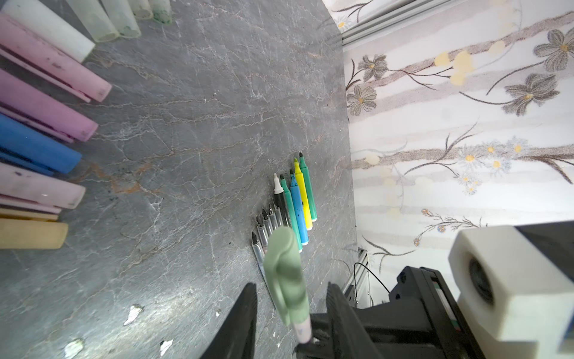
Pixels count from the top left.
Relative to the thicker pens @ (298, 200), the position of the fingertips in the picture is lower.
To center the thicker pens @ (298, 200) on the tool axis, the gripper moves 1.2cm right and 9.0cm down.
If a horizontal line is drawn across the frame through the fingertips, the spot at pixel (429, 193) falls above it.
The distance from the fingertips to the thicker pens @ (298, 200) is 23.3cm.
